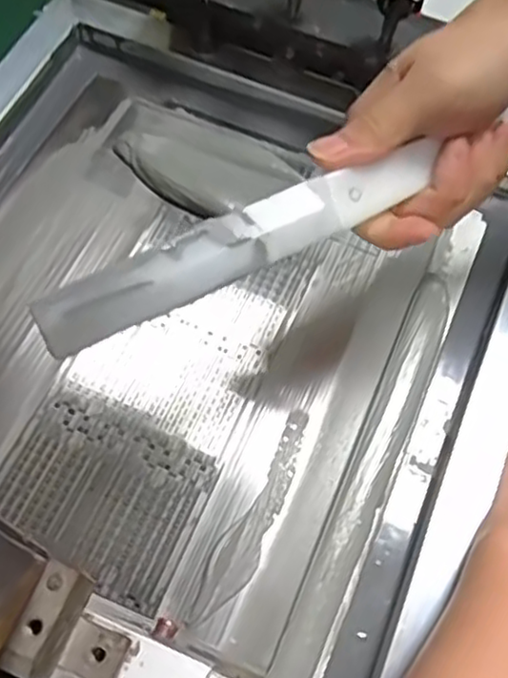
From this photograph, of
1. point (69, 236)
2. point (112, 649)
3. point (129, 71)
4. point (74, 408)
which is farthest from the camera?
point (129, 71)

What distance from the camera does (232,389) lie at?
0.421 meters

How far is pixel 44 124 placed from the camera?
1.661 feet

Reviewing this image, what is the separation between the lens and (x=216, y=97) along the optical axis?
0.523 metres

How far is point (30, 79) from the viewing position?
1.663 feet

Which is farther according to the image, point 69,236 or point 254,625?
point 69,236

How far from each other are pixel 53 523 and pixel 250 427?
124 millimetres

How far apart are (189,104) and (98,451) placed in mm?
278

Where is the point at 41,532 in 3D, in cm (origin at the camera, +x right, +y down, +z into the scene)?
(-11.7, 10.6, 37.3)

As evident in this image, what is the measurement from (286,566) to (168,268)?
0.188 metres

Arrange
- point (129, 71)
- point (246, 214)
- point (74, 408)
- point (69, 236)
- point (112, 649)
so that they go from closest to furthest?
point (112, 649) < point (246, 214) < point (74, 408) < point (69, 236) < point (129, 71)

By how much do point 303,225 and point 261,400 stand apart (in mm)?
149

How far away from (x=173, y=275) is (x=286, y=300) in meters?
0.168

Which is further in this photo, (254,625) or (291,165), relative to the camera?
(291,165)

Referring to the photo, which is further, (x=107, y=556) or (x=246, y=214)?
(x=107, y=556)

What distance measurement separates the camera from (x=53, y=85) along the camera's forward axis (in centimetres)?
52.2

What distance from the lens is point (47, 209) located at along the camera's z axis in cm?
47.7

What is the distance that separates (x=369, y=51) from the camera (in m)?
0.455

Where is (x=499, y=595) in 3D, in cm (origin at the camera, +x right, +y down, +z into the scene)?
(11.4, 11.9, 31.4)

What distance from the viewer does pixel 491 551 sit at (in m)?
0.333

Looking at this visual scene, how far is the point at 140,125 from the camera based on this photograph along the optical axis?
1.665 feet

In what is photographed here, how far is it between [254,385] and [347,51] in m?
0.232

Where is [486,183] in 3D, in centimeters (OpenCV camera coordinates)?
(10.8, -7.2, 32.1)
